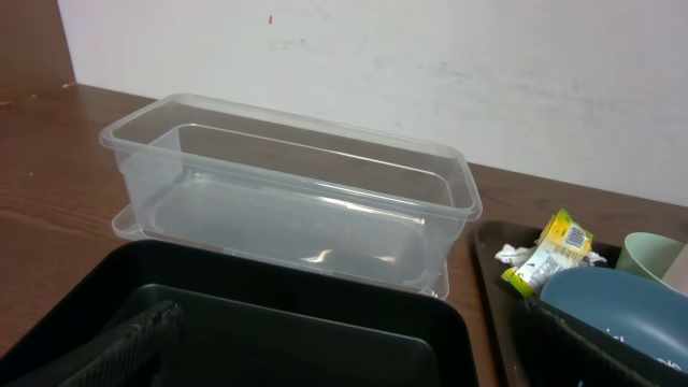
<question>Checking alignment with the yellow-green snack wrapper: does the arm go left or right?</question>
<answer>right</answer>
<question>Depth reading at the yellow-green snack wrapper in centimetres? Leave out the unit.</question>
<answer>34.9</answer>
